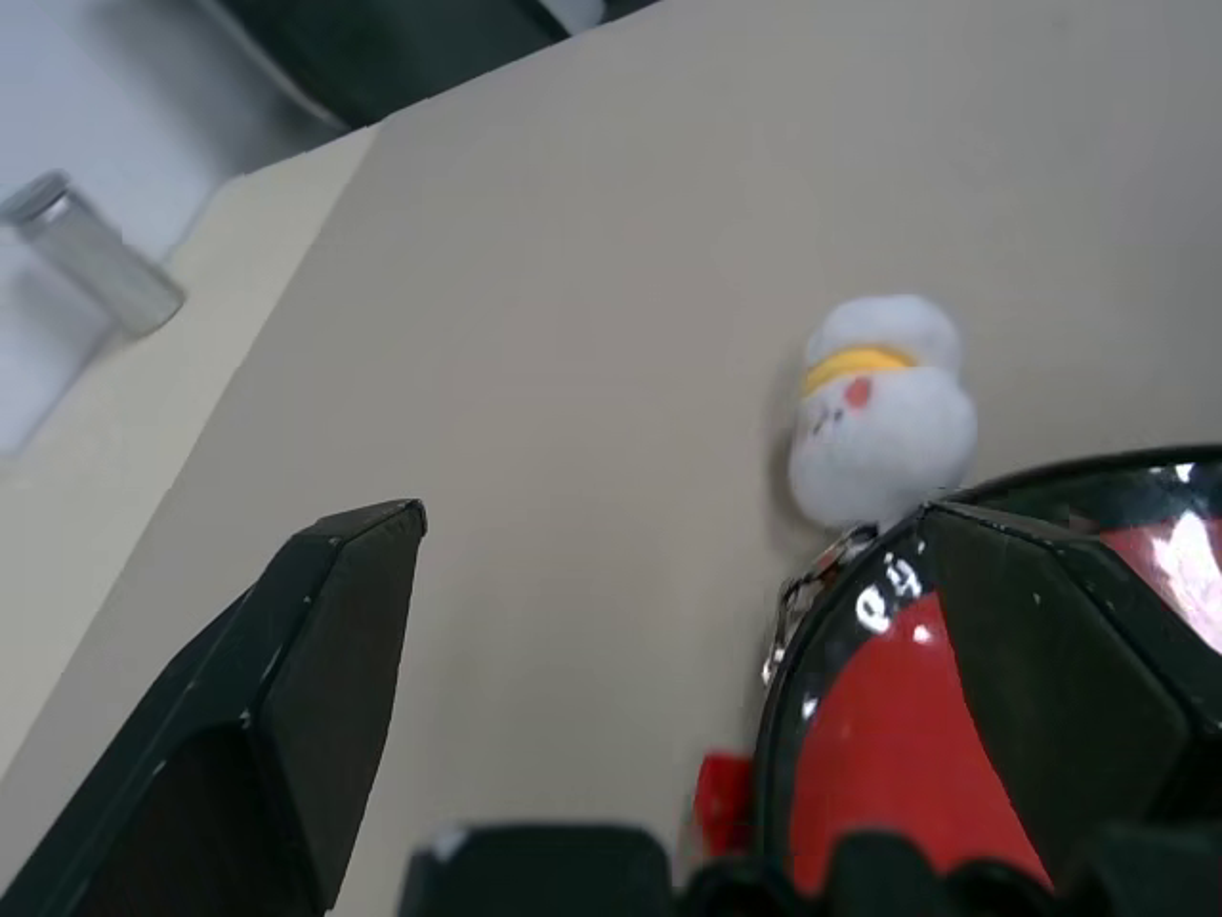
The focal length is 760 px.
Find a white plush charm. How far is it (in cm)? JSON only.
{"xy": [884, 434], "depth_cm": 19.7}
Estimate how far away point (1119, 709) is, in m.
0.065
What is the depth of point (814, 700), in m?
0.181
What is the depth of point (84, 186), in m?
0.586
